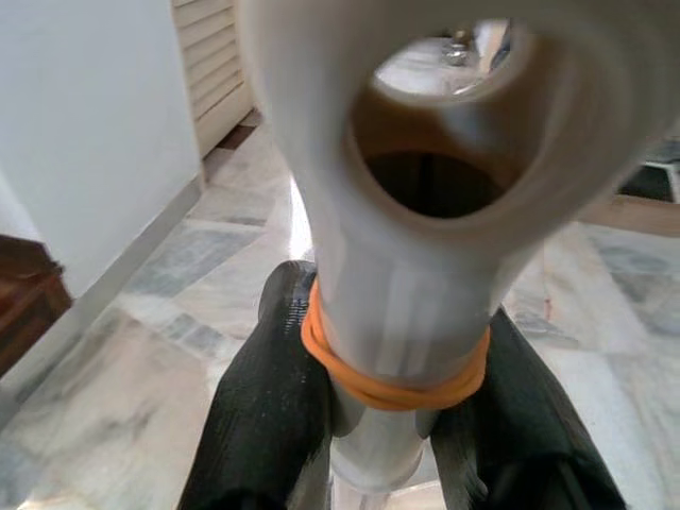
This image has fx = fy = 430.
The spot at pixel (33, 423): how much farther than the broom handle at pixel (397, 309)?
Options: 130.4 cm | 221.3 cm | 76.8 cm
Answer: 76.8 cm
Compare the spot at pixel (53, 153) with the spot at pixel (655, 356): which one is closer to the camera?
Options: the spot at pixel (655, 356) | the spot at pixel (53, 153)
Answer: the spot at pixel (53, 153)
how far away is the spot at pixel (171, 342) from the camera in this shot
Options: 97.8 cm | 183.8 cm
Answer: 97.8 cm
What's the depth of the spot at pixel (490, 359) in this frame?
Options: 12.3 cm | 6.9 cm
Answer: 6.9 cm
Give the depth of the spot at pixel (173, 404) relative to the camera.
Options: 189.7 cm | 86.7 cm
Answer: 86.7 cm
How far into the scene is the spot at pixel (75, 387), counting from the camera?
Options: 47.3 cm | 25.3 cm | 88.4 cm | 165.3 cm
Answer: 88.4 cm
